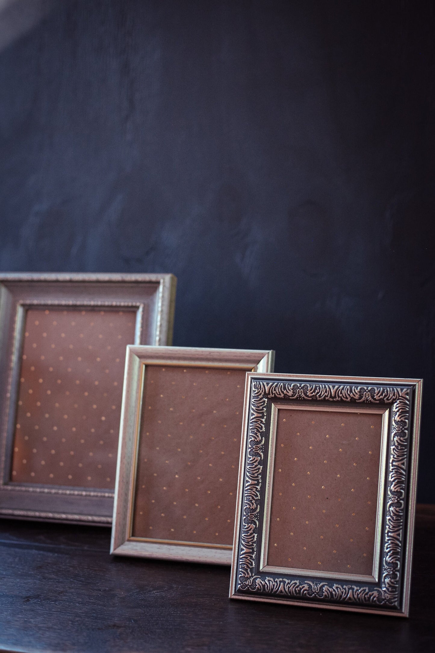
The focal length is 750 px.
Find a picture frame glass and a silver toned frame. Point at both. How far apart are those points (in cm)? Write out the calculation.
Picture frame glass: pixel (69, 396), depth ≈ 80.6 cm
Silver toned frame: pixel (388, 498), depth ≈ 60.4 cm
Difference in the image plane ≈ 30.2 cm
Depth difference = 80.6 - 60.4 = 20.2 cm
Distance = √(difference in the image plane² + depth difference²) = √(30.2² + 20.2²) = 36.3 cm
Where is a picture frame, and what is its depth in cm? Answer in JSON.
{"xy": [327, 492], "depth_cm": 61.8}
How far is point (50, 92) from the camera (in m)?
0.983
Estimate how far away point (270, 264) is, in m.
0.880
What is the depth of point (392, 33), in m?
0.874
